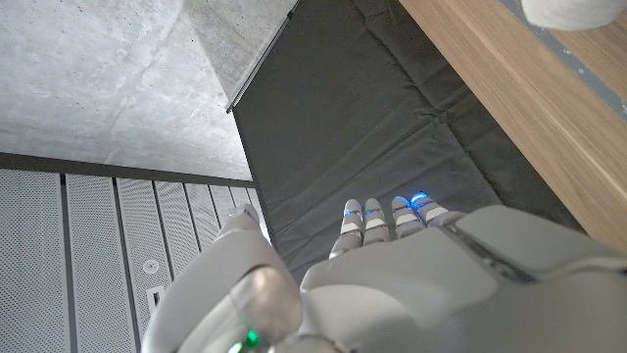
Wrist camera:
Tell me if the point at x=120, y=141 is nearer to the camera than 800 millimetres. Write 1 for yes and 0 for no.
0
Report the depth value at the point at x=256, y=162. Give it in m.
1.085 metres
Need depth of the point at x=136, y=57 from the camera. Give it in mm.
902 millimetres
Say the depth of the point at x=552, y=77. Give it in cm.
27.2 centimetres
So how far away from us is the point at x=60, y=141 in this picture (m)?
1.037 metres
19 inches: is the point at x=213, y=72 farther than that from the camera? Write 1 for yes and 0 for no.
1
